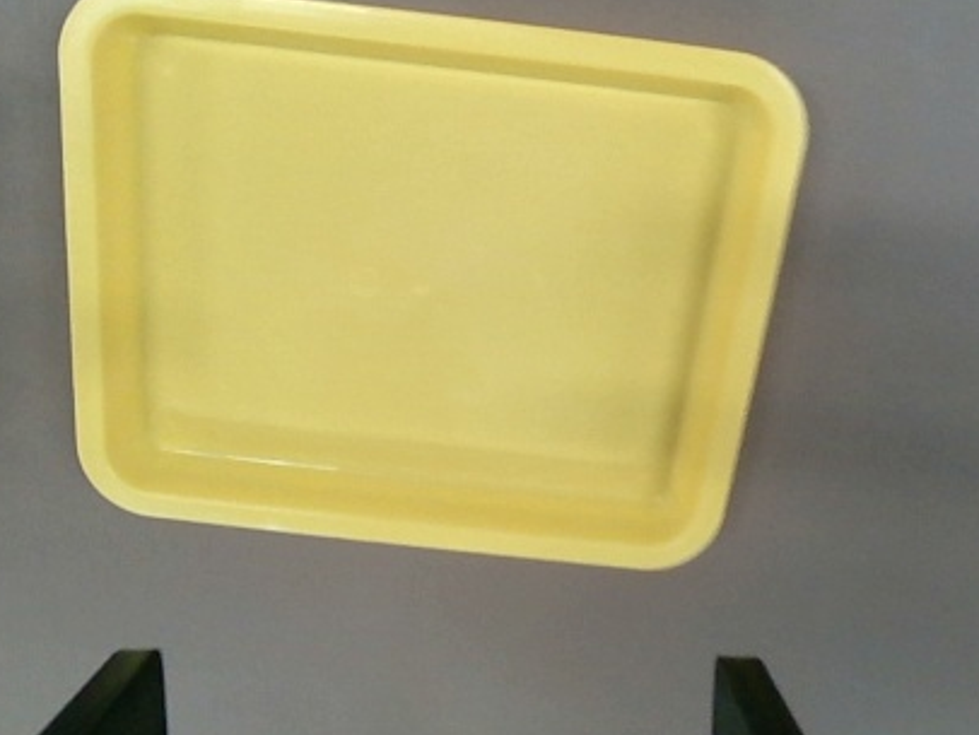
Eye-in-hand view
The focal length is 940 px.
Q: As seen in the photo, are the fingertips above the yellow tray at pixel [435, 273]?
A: No.
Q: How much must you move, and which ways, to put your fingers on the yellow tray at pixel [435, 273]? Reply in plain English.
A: 2.5 centimetres left, 5.7 centimetres up and 31.5 centimetres forward, relative to the hand.
